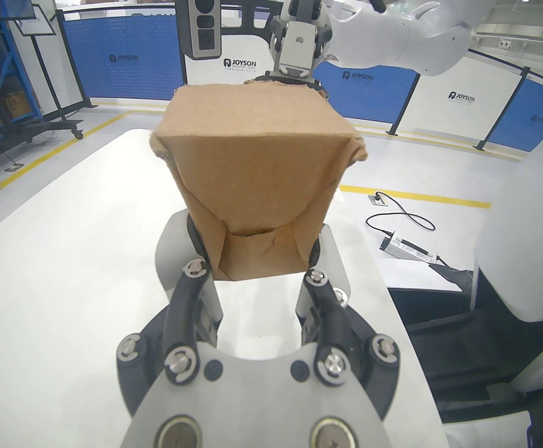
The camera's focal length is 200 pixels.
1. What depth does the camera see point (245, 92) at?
Point (245, 92) sits about 8.1 cm away.
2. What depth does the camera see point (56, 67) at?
Point (56, 67) sits about 217.2 cm away.
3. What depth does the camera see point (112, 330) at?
Point (112, 330) sits about 20.2 cm away.
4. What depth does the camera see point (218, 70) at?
Point (218, 70) sits about 242.1 cm away.
